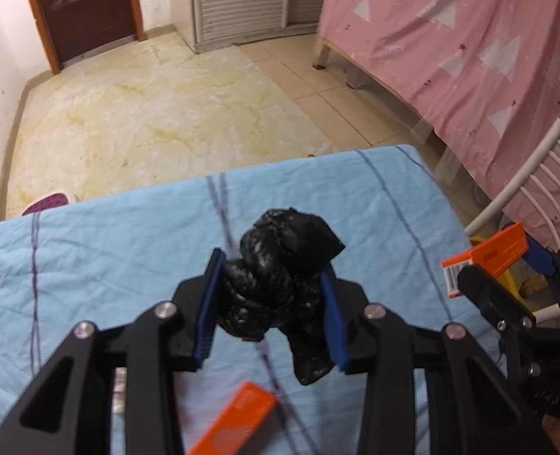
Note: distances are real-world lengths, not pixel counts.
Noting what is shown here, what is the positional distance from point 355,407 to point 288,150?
4.030 feet

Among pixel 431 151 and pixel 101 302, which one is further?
pixel 431 151

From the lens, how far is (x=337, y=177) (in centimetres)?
27.5

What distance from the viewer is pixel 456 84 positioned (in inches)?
37.69

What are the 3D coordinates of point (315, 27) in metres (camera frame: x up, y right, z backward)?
(1.725, 0.331, -1.953)

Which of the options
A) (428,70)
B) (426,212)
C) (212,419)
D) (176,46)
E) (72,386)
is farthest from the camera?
(176,46)

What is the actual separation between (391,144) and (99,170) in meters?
1.535

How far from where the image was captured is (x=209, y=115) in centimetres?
136.0

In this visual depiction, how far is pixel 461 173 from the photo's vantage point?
1.242m

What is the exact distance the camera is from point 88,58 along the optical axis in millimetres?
1612

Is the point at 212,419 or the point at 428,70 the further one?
the point at 428,70

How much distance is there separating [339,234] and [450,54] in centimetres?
125.9

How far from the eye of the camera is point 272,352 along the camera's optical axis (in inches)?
7.65

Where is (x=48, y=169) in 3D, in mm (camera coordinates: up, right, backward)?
(270, -1249, -1091)

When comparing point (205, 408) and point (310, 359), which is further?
point (205, 408)

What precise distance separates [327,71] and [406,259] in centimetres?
182.3

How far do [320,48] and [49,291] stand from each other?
1.889 meters

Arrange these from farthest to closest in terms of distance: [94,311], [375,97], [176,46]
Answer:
[176,46] > [375,97] > [94,311]

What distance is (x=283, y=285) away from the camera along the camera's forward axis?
0.096m

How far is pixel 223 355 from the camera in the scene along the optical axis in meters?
0.189

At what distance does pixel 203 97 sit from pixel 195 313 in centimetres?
160.1

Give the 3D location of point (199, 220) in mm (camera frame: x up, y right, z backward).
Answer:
(6, -71, -237)

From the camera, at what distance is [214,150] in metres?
1.250
